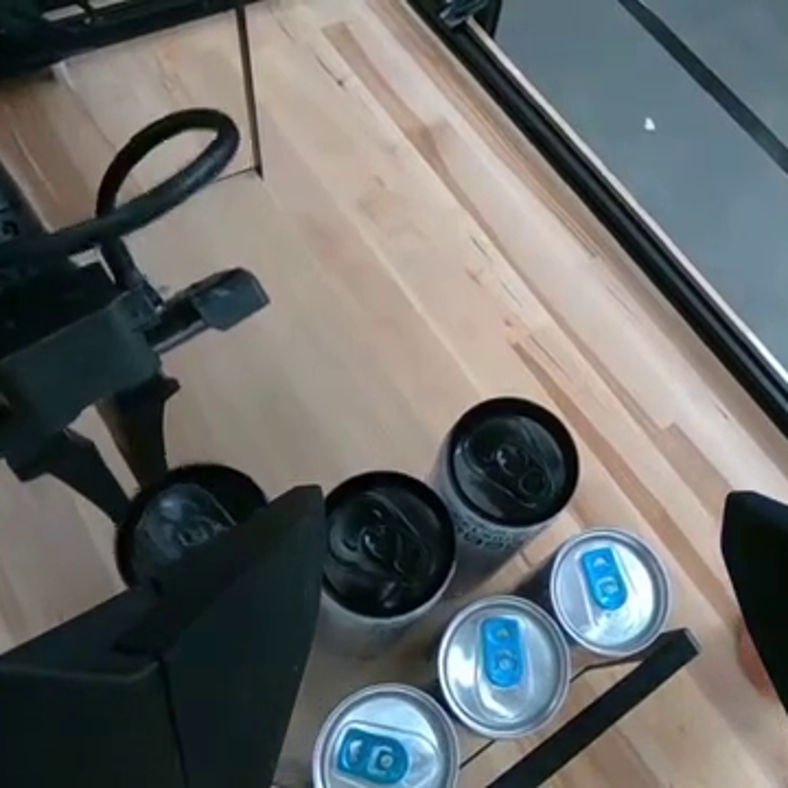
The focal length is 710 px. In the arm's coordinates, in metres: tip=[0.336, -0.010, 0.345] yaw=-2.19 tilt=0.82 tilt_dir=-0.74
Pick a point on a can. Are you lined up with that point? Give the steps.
Can: at (502, 649)
Where the gripper would land if it went straight down: (439, 644)
Error right in the image ≈ 0.024 m
Error up in the image ≈ -0.001 m
Image right, in the arm's axes = (cos(yaw), sin(yaw)) = (cos(-2.19), sin(-2.19)) = (-0.580, -0.814)
Image up, in the arm's axes = (-sin(yaw), cos(yaw)) = (0.814, -0.580)
Move = error right × image right + error up × image up = 0.024 × (-0.580, -0.814) + (-0.001) × (0.814, -0.580) = (-0.015, -0.019) m
New position = tip + move = (0.336, -0.010) + (-0.015, -0.019) = (0.321, -0.029) m
Length of the move = √((-0.015)² + (-0.019)²) = 0.024 m
Lined up (within 0.02 m)? 0.024 ≥ 0.02, so no
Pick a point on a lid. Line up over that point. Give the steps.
Lid: at (609, 589)
Where the gripper would land if it went straight down: (439, 644)
Error right in the image ≈ 0.069 m
Error up in the image ≈ 0.024 m
Image right, in the arm's axes = (cos(yaw), sin(yaw)) = (cos(-2.19), sin(-2.19)) = (-0.580, -0.814)
Image up, in the arm's axes = (-sin(yaw), cos(yaw)) = (0.814, -0.580)
Move = error right × image right + error up × image up = 0.069 × (-0.580, -0.814) + 0.024 × (0.814, -0.580) = (-0.020, -0.070) m
New position = tip + move = (0.336, -0.010) + (-0.020, -0.070) = (0.316, -0.080) m
Length of the move = √((-0.020)² + (-0.070)²) = 0.073 m
Lined up before the move (within 0.02 m)? 0.073 ≥ 0.02, so no
